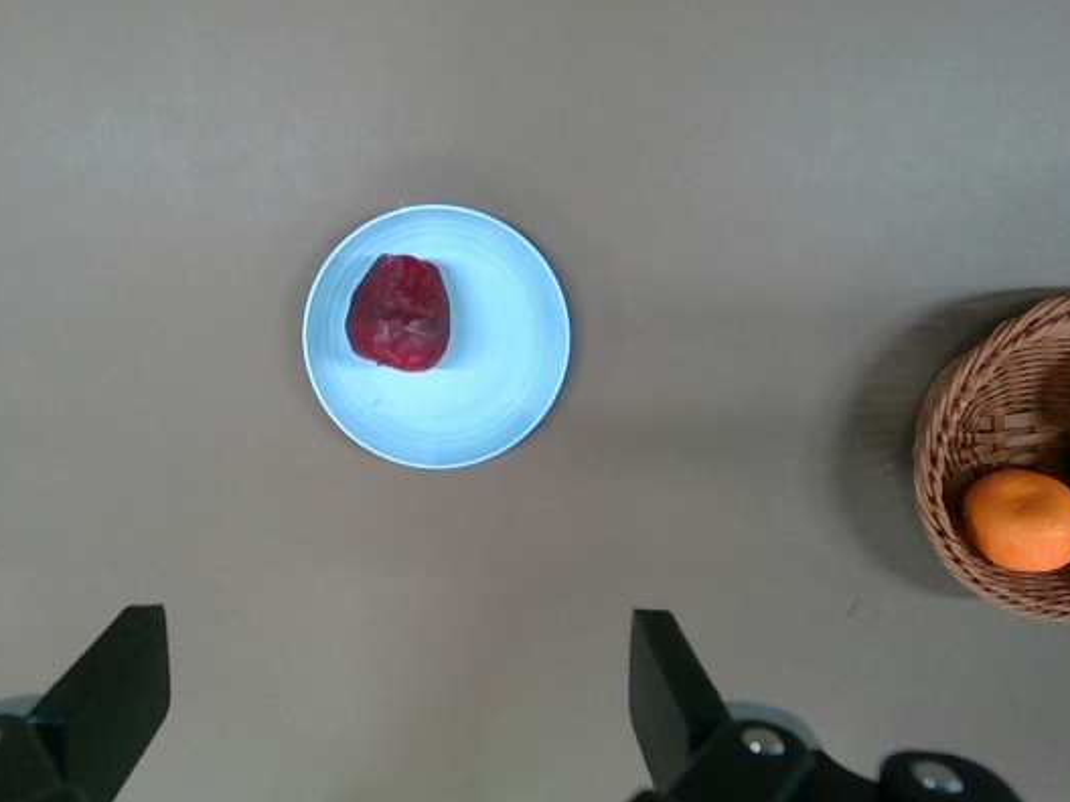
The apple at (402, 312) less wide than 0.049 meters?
nope

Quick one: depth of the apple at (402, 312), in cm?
52.8 centimeters

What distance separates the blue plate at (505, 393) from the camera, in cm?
60.6 centimeters

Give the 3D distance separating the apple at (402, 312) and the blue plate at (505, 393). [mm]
123 millimeters

